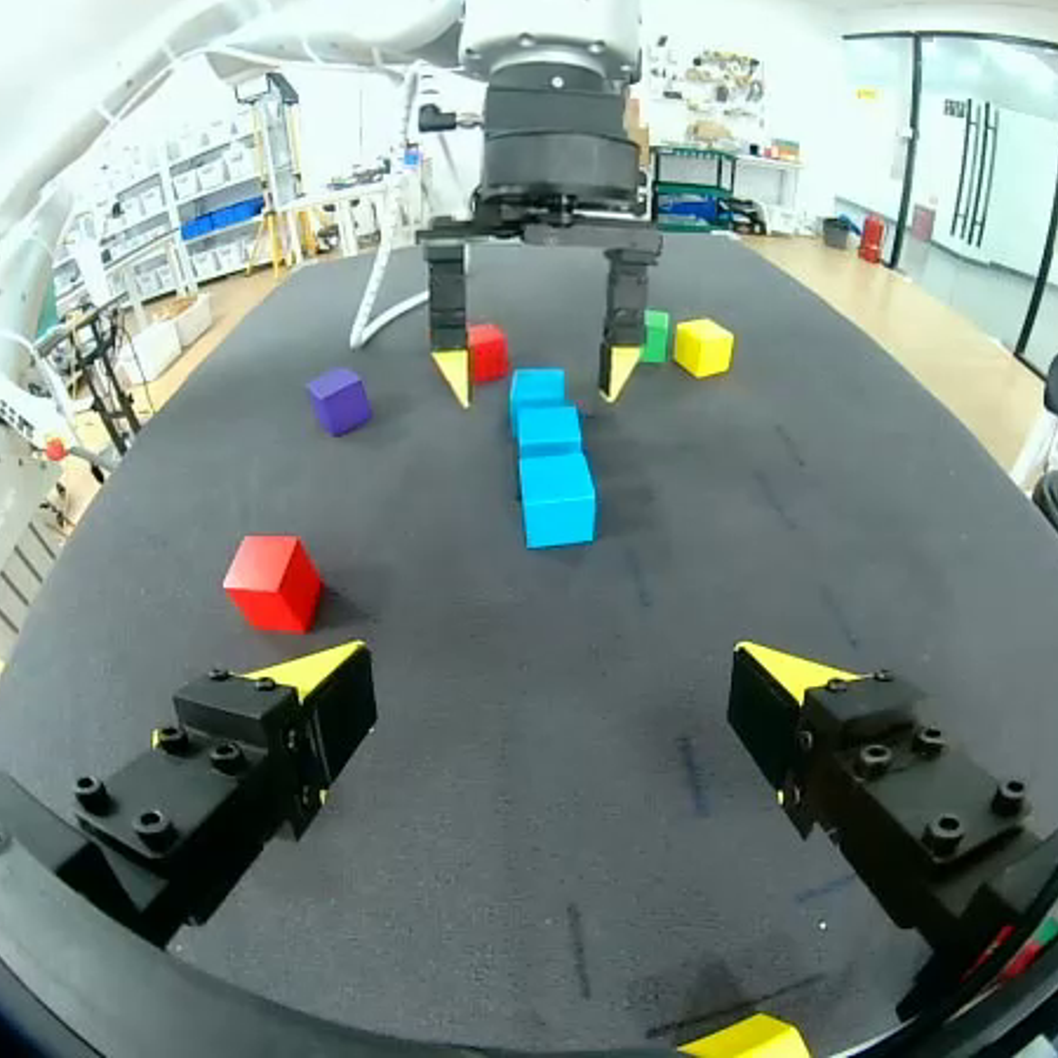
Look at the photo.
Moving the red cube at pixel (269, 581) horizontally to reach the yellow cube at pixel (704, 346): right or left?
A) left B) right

B)

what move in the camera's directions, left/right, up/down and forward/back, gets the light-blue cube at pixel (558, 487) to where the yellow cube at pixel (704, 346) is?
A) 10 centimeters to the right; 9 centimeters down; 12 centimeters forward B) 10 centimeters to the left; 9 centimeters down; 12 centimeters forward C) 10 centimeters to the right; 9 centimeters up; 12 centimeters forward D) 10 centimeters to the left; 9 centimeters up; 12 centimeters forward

C)

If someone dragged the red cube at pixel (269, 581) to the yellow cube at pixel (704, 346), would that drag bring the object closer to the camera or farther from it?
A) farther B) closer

A)

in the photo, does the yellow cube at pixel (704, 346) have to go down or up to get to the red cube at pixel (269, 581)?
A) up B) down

B)

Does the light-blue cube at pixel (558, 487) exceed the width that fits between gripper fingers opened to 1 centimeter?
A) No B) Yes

B)

